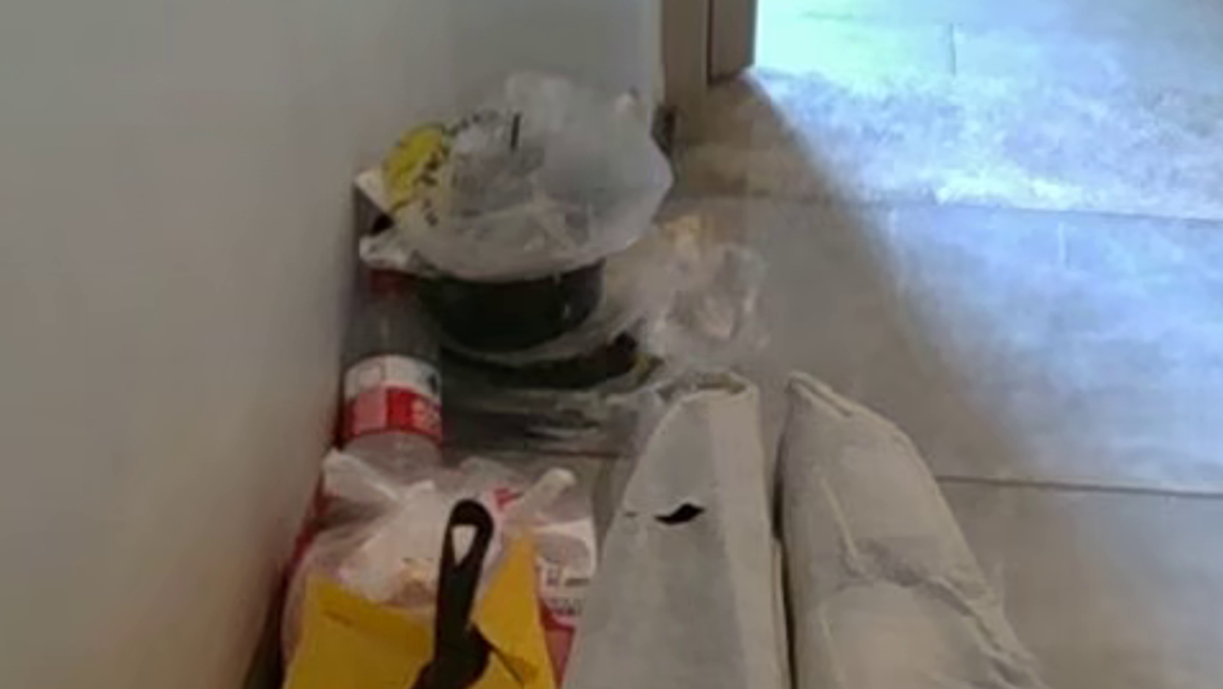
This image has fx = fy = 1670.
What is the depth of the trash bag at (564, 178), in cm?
115.7
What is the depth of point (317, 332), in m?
1.081
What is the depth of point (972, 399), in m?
1.270
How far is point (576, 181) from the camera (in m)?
1.126
